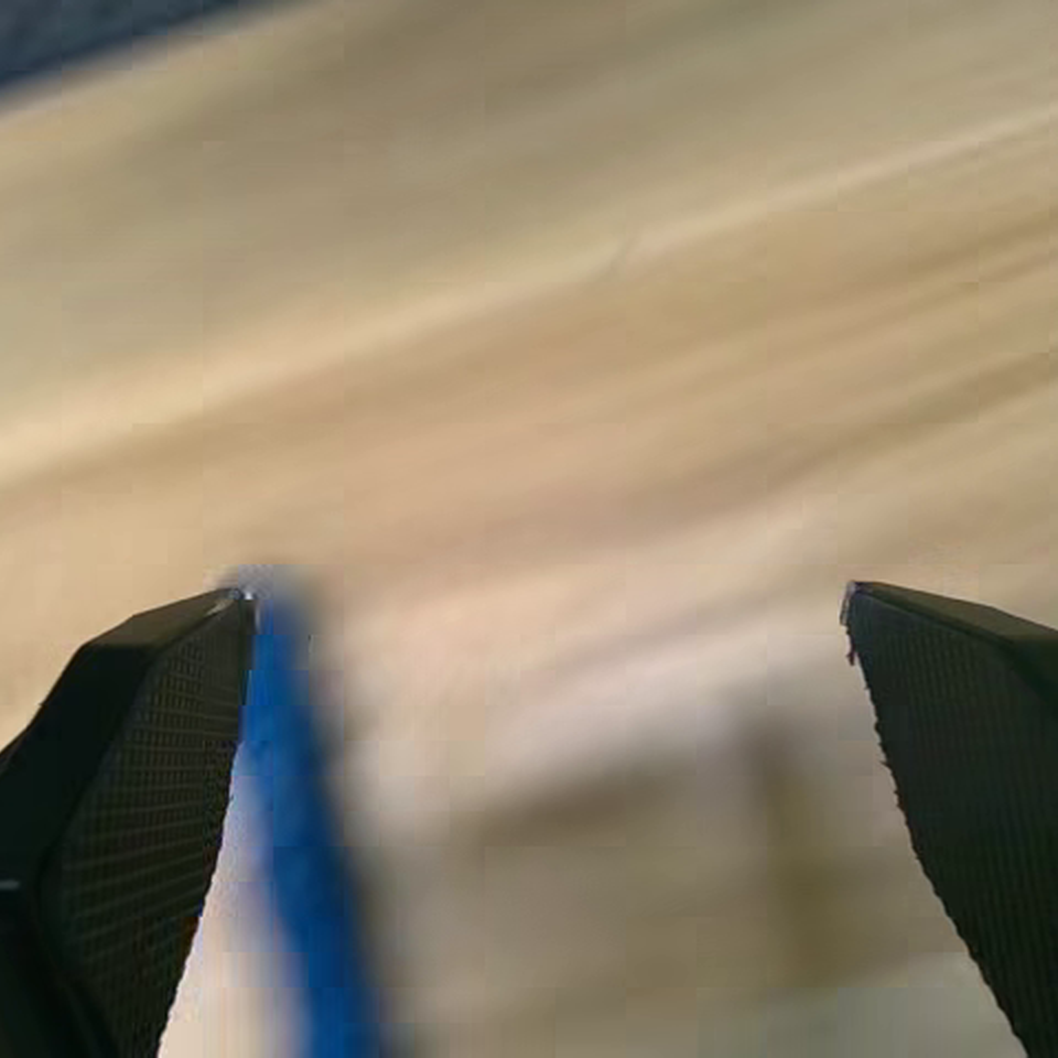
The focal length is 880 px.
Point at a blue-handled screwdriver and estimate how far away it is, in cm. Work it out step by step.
Location: (298, 849)
Edge pixels: (254, 834), (334, 819)
Size in pixels = √((334 − 254)² + (834 − 819)²) = 81 px
True size ≈ 1.4 cm
Distance from the camera = focal length × true size ÷ size in pixels = 880 × 1.4 ÷ 81 = 15.2 cm
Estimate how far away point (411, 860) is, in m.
0.146
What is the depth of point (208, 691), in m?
0.086
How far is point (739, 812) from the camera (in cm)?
13.8
